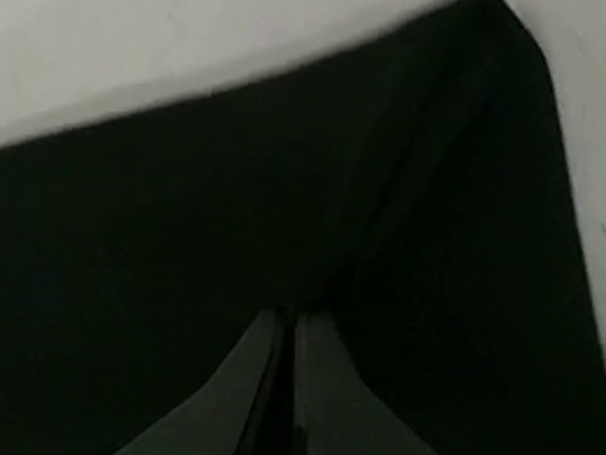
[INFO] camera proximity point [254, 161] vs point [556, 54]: point [556, 54]
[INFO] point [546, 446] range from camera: 23 cm
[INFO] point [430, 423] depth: 24 cm
